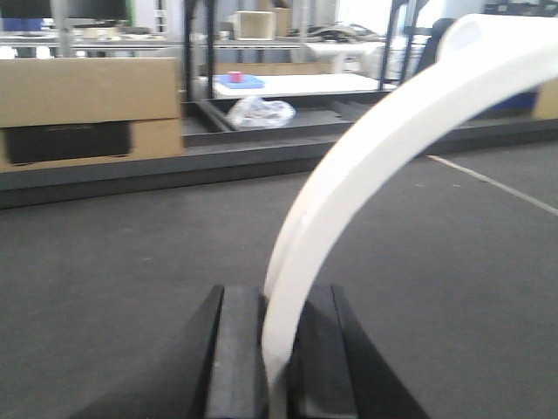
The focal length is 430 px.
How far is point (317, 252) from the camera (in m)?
0.098
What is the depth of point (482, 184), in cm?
109.3
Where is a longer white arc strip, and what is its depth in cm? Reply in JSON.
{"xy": [493, 69], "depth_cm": 8.3}
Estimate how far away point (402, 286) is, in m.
0.694
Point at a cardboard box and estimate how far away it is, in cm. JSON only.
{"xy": [72, 111], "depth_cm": 89.3}
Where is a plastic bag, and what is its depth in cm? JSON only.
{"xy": [283, 113], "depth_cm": 159.6}
